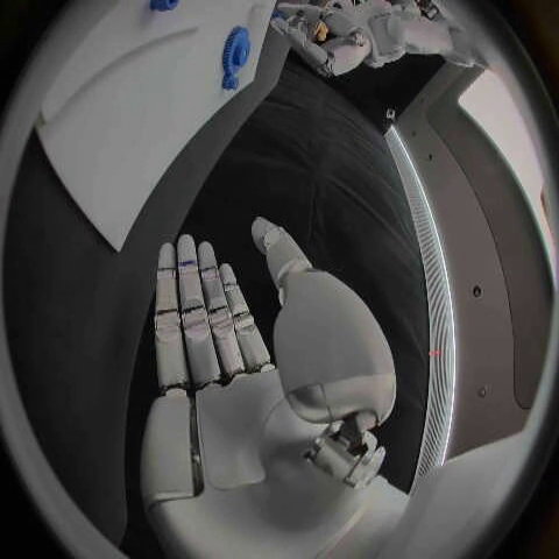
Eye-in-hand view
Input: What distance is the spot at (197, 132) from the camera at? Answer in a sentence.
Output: The camera is separated from the spot at (197, 132) by 16.9 cm.
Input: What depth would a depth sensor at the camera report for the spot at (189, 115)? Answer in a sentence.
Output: The depth of the spot at (189, 115) is 12.9 cm.
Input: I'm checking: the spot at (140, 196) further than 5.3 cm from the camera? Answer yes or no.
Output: yes
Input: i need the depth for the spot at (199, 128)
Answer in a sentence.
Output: The spot at (199, 128) appears at a camera distance of 17.0 cm.
